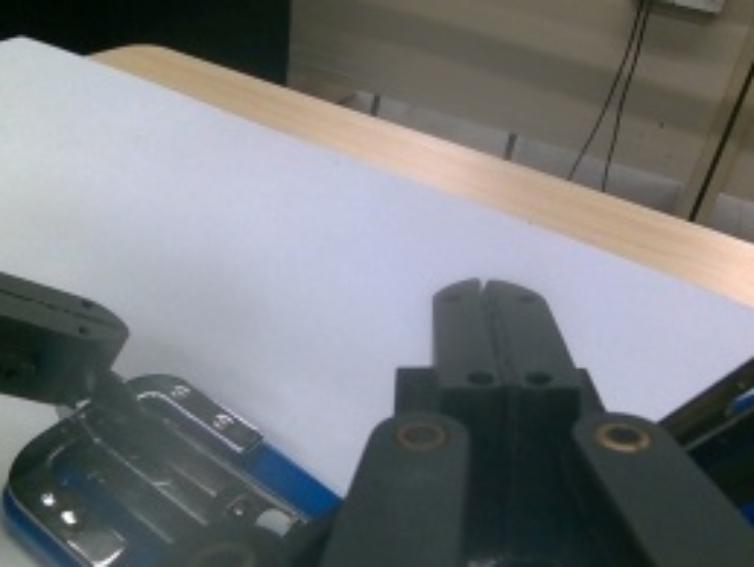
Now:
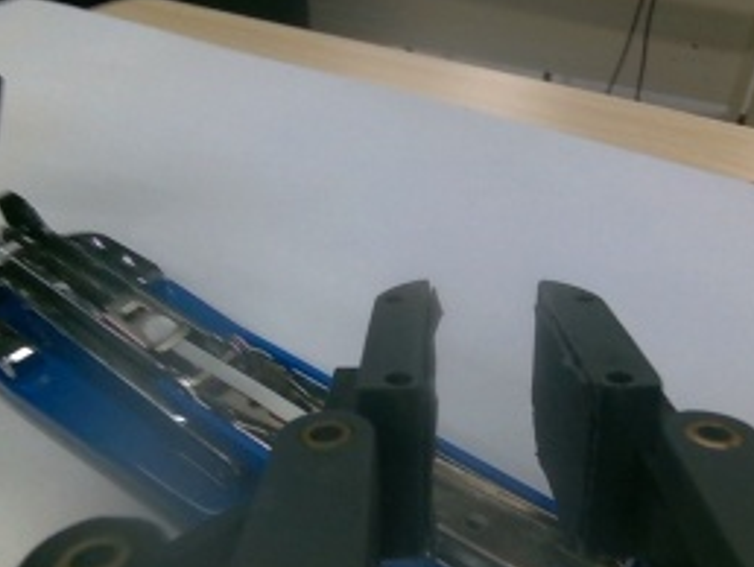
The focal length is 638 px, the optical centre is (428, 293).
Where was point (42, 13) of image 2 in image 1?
[50, 62]
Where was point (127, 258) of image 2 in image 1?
[220, 418]
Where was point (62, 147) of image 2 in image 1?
[97, 240]
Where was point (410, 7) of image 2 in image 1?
[388, 58]
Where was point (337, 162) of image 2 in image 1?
[407, 283]
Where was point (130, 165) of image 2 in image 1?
[178, 269]
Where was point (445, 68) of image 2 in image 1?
[482, 164]
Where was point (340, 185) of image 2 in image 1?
[416, 314]
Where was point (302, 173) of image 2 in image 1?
[373, 296]
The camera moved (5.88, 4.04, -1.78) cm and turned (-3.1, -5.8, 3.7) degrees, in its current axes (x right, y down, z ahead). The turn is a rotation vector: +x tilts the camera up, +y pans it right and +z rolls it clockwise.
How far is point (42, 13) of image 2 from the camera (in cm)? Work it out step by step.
In image 1: (50, 62)
Lens distortion: small
Without the rotation = (50, 62) rotated by (3.1, 5.8, -3.7) degrees = (112, 58)
Parallax in x = 112 - 42 = 70 px
Pixels from centre = 112 - 428 = -316 px
Depth = (focal length * move right - pixels from centre * move ahead) / parallax = (638 * 5.88 - (-316) * (-1.78)) / 70 = (3751.44 - 562.48) / 70 = 3188.96 / 70 = 45.6 cm
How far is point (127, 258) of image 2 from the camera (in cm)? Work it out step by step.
In image 1: (220, 418)
Lens distortion: small
Without the rotation = (220, 418) rotated by (3.1, 5.8, -3.7) degrees = (298, 390)
Parallax in x = 298 - 127 = 171 px
Pixels from centre = 298 - 428 = -130 px
Depth = (focal length * move right - pixels from centre * move ahead) / parallax = (638 * 5.88 - (-130) * (-1.78)) / 171 = (3751.44 - 231.4) / 171 = 3520.04 / 171 = 20.6 cm
